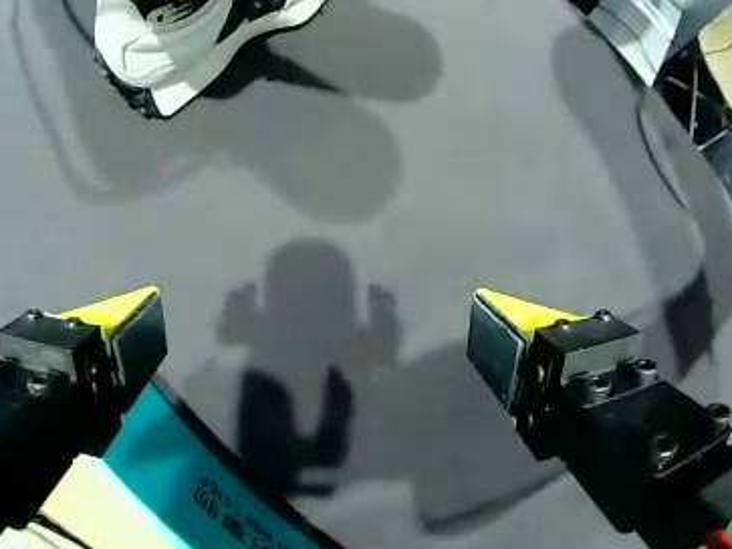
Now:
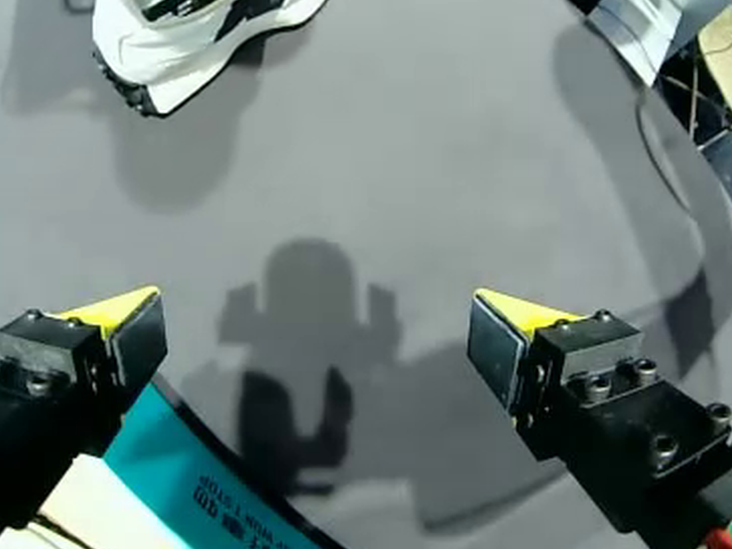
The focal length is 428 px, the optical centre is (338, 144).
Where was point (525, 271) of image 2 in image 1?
[524, 271]
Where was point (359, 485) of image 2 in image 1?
[360, 485]
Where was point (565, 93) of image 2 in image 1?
[565, 94]
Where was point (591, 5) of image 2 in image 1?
[591, 4]
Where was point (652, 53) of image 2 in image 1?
[652, 53]
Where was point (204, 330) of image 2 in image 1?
[204, 330]
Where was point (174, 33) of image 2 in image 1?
[176, 37]
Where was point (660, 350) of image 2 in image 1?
[660, 350]
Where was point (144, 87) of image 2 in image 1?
[147, 91]
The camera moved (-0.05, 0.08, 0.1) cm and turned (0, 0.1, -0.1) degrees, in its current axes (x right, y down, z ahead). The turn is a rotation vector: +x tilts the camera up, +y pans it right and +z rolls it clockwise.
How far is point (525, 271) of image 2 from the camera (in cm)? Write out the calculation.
In image 1: (524, 271)
Lens distortion: too large to triangulate
Estimated depth ≈ 34.0 cm
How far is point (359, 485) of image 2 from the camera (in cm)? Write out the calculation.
In image 1: (360, 485)
Lens distortion: too large to triangulate
Estimated depth ≈ 25.7 cm
